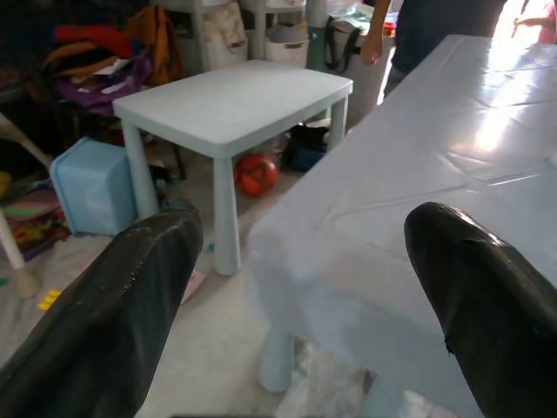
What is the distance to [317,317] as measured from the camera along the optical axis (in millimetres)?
170

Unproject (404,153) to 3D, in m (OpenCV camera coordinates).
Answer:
(0.091, -0.040, 0.264)

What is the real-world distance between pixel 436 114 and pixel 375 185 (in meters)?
0.175

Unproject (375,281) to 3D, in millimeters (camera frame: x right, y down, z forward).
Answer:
(42, 33, 158)

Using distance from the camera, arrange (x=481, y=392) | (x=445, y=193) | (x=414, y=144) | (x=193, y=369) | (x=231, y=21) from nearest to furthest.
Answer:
1. (x=481, y=392)
2. (x=445, y=193)
3. (x=414, y=144)
4. (x=193, y=369)
5. (x=231, y=21)

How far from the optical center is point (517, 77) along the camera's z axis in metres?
0.487

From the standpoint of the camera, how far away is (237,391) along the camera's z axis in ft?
2.830

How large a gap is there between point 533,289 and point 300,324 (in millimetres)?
129

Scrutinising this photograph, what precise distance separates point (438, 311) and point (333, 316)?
0.083 metres

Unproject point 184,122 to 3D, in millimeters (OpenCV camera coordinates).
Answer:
(-268, -236, 987)

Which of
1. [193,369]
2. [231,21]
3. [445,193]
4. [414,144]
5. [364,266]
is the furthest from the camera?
[231,21]

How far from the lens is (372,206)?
0.662 feet

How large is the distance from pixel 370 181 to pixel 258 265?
3.65 inches

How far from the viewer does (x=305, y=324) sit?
0.578 feet

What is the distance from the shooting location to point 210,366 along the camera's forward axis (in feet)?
2.984

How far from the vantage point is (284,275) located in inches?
6.82

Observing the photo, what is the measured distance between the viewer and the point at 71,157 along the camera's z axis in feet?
3.796

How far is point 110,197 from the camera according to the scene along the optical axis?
117.3cm

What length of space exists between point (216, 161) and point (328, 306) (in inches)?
31.60

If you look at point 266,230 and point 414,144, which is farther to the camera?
point 414,144

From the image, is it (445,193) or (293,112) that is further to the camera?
(293,112)

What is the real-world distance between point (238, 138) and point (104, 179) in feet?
1.674

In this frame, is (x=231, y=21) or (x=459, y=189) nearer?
(x=459, y=189)
